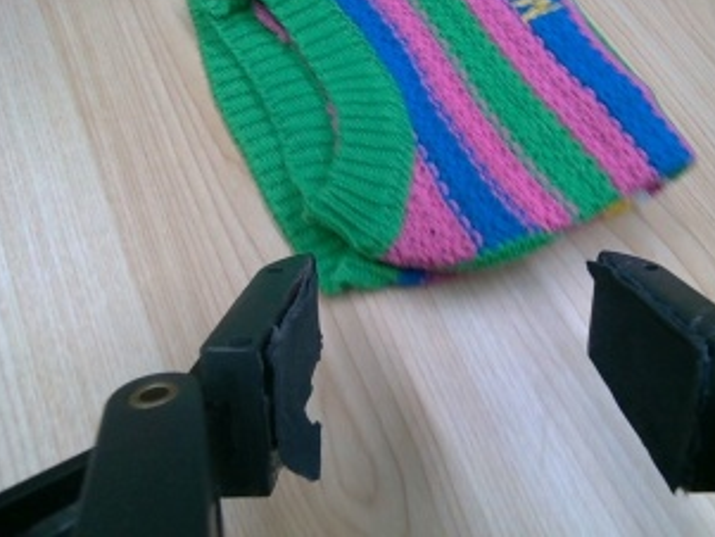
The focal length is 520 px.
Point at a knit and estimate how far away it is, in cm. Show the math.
Position in the image: (445, 122)
Endpoints: (229, 129), (673, 129)
Size in pixels = 673 - 229 = 444 px
Real size ≈ 15.6 cm
Depth = focal length × real size / size in pixels = 520 × 15.6 / 444 = 18.3 cm
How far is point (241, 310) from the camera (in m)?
0.078
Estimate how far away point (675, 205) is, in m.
0.193
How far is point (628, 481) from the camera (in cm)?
14.8
